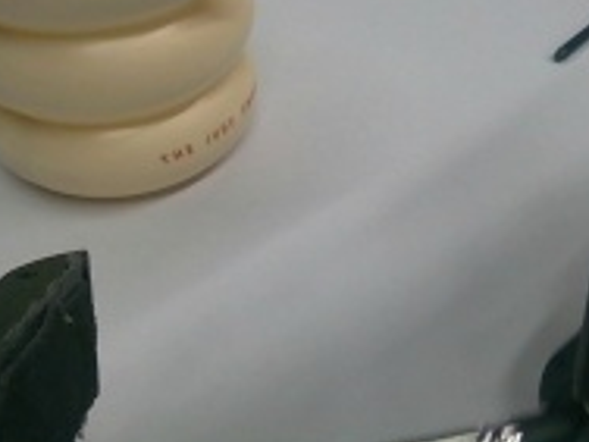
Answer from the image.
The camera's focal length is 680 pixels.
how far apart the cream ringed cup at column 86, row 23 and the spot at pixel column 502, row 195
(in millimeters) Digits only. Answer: 155
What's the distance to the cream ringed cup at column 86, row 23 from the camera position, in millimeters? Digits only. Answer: 190
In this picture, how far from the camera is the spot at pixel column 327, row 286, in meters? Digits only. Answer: 0.222
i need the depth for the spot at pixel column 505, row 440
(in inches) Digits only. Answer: 6.7
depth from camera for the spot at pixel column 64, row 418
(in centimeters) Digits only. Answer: 8.5
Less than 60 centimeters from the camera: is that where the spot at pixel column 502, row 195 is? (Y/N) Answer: Y
